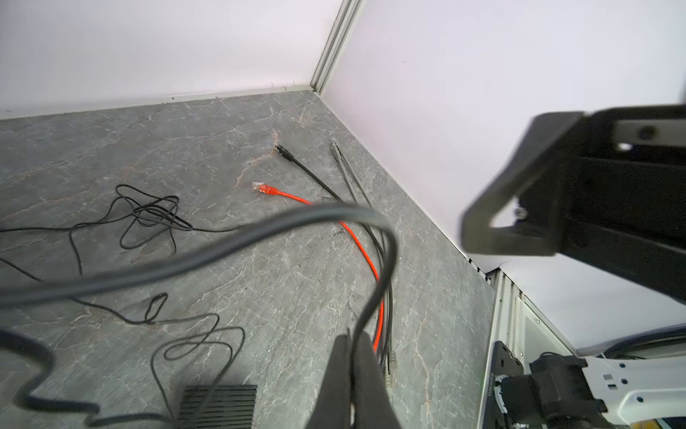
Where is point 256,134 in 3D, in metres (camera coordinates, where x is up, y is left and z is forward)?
(0.142, 0.180, 0.481)

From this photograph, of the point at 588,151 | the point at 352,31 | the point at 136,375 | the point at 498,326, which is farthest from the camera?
the point at 352,31

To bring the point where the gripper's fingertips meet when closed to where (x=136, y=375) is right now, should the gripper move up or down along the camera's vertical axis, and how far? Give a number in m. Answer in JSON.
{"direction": "down", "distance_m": 0.096}

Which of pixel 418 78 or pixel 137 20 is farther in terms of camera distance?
pixel 418 78

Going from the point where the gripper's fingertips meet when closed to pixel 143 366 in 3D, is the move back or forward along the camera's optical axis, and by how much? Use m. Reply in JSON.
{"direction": "forward", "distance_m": 0.141}

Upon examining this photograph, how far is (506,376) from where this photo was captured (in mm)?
445

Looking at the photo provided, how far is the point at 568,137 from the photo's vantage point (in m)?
0.103

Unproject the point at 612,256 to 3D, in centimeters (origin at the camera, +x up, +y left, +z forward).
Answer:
(-2.0, -12.1, 11.0)

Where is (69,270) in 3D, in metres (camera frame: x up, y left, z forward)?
(-0.057, 0.282, 0.245)

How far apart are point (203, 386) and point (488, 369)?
18.68 inches

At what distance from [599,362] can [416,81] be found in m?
0.585

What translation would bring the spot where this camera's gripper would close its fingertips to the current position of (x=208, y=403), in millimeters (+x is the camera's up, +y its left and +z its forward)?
(-117, 128, 130)

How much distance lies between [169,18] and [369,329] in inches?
20.99

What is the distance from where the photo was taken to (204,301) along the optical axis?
28.8 cm

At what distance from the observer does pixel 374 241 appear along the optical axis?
47.5cm

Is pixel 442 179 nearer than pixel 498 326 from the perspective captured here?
No

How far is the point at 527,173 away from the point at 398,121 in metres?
0.601

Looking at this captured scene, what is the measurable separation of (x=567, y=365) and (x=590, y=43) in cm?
50.2

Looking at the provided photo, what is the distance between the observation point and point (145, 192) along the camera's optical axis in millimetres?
320

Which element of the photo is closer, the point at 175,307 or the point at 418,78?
the point at 175,307

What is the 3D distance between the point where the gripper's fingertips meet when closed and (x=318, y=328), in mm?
266

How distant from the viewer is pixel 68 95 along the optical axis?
330 mm

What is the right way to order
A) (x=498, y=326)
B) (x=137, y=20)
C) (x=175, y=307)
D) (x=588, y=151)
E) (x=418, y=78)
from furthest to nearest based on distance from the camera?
(x=418, y=78) → (x=498, y=326) → (x=137, y=20) → (x=175, y=307) → (x=588, y=151)

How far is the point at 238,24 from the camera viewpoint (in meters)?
0.444

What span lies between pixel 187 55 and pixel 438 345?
2.102ft

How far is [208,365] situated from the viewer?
259mm

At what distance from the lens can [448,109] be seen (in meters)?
0.581
